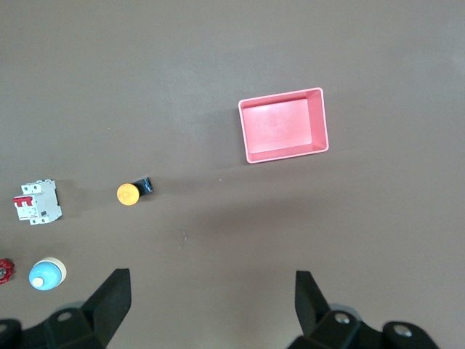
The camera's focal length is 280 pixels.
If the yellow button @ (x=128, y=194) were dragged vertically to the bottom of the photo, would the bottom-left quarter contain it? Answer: yes
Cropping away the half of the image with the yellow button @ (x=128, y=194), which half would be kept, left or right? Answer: right
